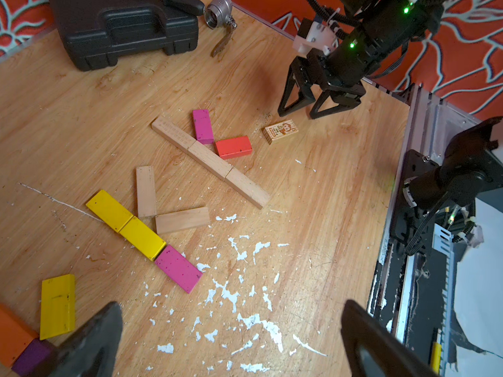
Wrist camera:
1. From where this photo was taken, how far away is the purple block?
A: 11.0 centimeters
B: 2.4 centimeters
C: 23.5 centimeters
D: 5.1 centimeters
C
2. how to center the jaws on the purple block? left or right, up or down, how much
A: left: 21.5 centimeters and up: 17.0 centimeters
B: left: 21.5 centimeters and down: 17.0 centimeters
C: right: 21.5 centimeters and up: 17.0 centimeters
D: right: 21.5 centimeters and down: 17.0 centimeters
B
